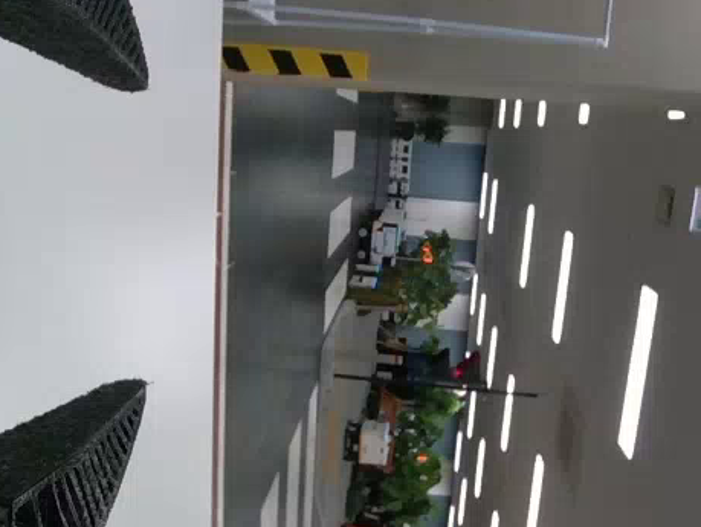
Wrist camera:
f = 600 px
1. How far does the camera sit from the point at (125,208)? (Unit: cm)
47cm.
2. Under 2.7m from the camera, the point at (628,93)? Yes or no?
Yes.
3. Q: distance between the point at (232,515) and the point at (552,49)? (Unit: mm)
3335mm.
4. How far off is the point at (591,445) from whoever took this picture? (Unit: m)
5.14m.
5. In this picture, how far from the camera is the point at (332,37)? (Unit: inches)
83in.
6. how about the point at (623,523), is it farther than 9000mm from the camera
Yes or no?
No.
